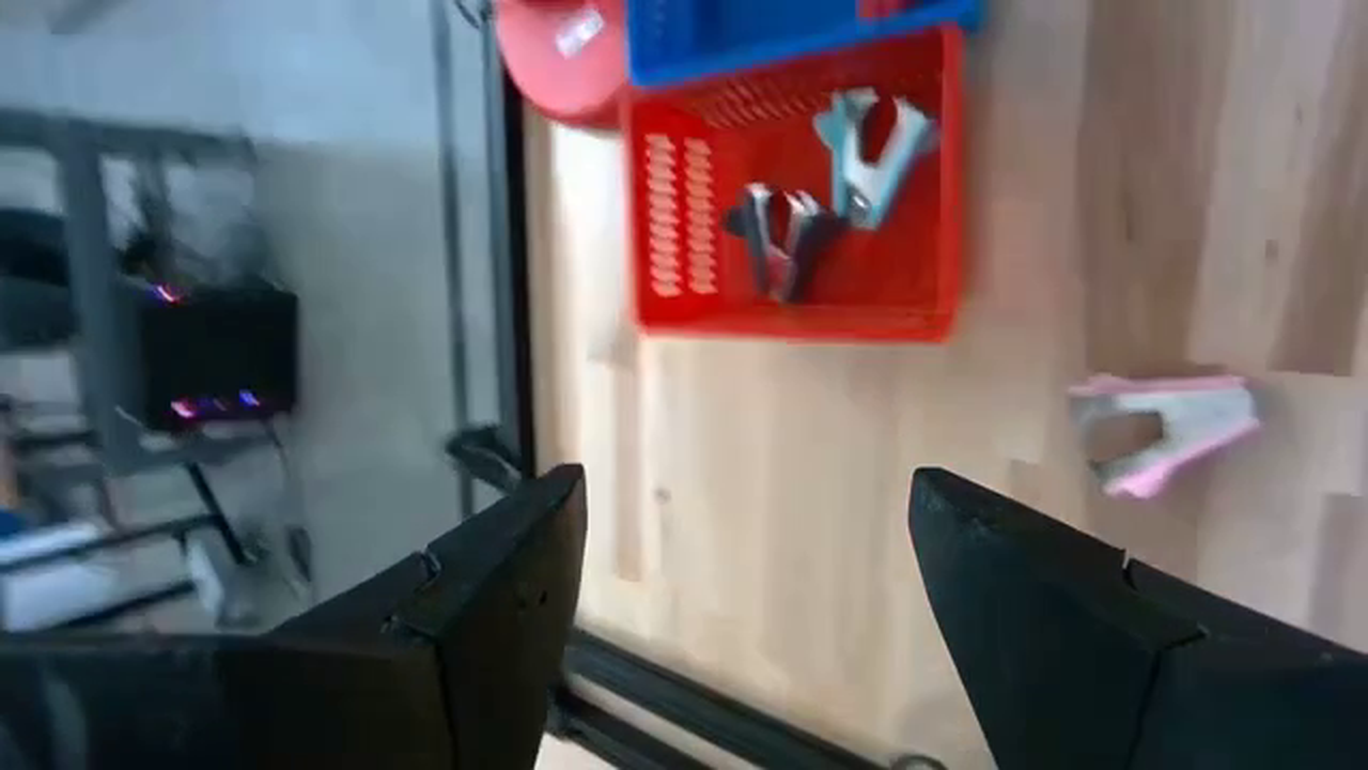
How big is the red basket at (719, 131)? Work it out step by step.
Real span ≈ 11.4 cm
Opposite edges: (794, 60), (794, 339)
Span in pixels = 339 − 60 = 279 px
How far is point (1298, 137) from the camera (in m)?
0.23
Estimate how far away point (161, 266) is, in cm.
272.0
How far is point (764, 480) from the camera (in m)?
0.38
